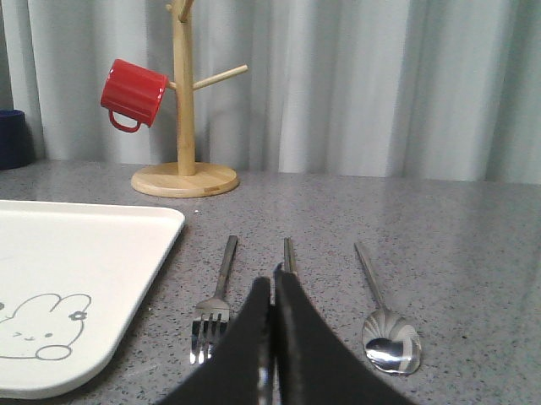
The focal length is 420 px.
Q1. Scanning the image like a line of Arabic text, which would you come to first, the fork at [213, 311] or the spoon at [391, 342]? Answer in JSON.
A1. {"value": "the spoon"}

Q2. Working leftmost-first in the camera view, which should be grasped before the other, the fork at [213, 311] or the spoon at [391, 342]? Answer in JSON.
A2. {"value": "the fork"}

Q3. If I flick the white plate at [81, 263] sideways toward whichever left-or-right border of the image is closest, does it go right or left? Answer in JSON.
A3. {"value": "left"}

